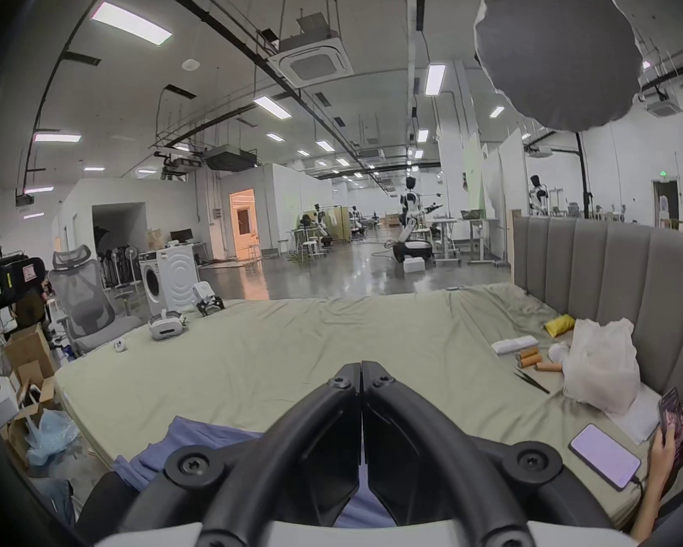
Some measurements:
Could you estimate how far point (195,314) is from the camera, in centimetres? Its depth is about 124.4 cm.
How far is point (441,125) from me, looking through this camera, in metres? Looks like 5.058 m.
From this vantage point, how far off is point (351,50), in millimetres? That's 4144 mm.
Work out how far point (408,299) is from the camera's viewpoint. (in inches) That's 44.1 in.
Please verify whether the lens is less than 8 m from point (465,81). Yes.
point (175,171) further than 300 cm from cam Yes.
